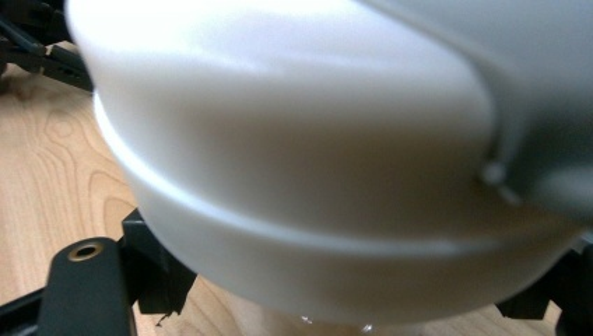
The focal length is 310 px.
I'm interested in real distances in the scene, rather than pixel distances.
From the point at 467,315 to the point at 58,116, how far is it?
0.950 ft

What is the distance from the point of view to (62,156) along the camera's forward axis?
0.652 ft

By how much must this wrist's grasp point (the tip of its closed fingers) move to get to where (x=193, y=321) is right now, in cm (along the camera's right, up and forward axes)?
(-5.0, -5.5, 0.8)

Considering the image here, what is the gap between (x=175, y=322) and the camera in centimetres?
11.8

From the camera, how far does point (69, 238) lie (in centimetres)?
15.2

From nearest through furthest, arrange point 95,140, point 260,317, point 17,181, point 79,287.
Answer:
point 79,287, point 260,317, point 17,181, point 95,140

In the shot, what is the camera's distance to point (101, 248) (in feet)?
0.224

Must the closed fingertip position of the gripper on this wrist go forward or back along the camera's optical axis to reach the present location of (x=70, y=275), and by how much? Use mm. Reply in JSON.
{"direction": "back", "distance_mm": 52}

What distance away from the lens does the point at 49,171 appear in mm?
189

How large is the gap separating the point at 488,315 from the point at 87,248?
12.1 cm

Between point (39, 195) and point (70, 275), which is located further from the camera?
point (39, 195)

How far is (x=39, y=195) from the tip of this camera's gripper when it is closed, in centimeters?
16.9

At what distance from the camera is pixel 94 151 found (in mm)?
200

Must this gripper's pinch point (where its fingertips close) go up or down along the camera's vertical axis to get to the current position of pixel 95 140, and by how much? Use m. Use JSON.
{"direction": "up", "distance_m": 0.025}

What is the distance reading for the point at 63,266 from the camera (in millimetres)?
63

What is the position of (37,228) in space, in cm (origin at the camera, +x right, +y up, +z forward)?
(-13.6, -3.2, 15.8)

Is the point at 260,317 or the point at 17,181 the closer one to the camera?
the point at 260,317

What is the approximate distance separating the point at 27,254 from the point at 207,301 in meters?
0.098

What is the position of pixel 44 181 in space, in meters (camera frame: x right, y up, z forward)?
(-0.153, -0.008, 0.183)

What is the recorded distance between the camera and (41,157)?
7.84 inches

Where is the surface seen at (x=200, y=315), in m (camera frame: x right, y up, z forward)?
(-0.038, -0.060, 0.122)

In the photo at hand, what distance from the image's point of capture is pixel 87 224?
0.158 m

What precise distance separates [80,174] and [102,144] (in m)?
0.028

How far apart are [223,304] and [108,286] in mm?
74

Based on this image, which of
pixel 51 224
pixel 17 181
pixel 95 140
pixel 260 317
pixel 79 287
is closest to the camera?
pixel 79 287
